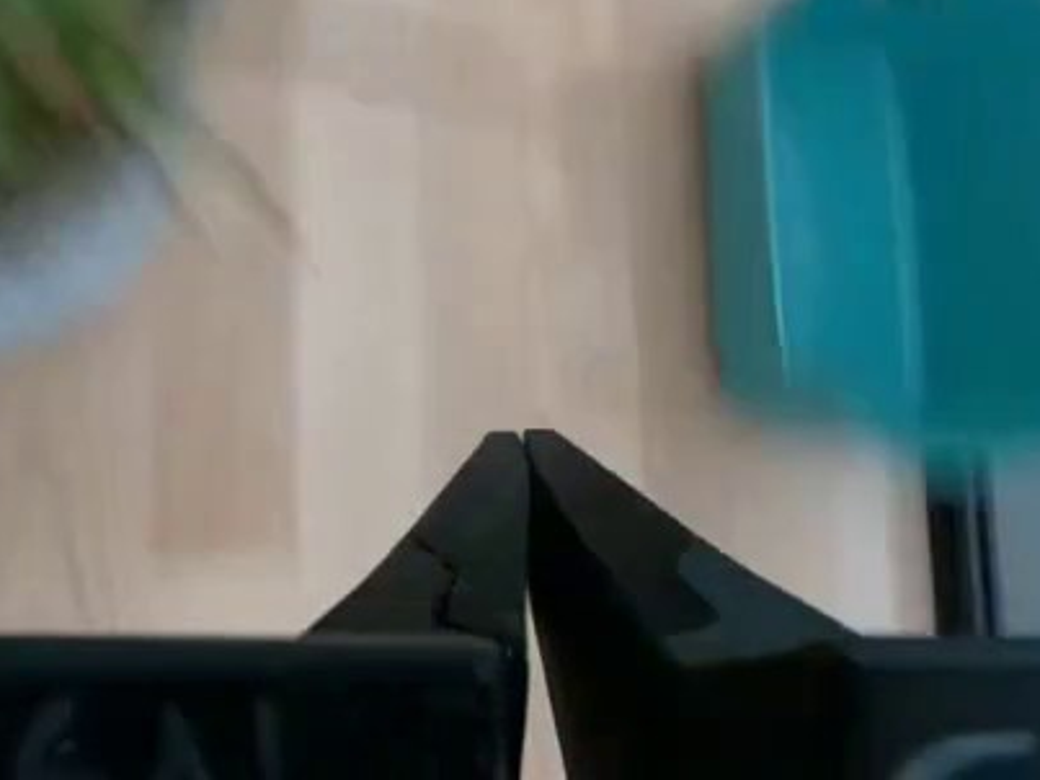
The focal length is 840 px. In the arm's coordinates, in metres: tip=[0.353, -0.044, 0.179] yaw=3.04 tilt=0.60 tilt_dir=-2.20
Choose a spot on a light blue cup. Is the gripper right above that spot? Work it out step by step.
Light blue cup: pixel (909, 262)
Spot straight below the gripper: (279, 449)
Offset right in the picture ≈ 0.291 m
Offset up in the picture ≈ 0.088 m
Picture right, in the arm's axes = (cos(yaw), sin(yaw)) = (cos(3.04), sin(3.04)) = (-0.995, 0.101)
Picture up, in the arm's axes = (-sin(yaw), cos(yaw)) = (-0.101, -0.995)
Move = offset right × picture right + offset up × picture up = 0.291 × (-0.995, 0.101) + 0.088 × (-0.101, -0.995) = (-0.298, -0.058) m
Goal = tip + move = (0.353, -0.044) + (-0.298, -0.058) = (0.055, -0.102) m
Length of the move = √((-0.298)² + (-0.058)²) = 0.304 m
Lined up (within 0.02 m)? 0.304 ≥ 0.02, so no
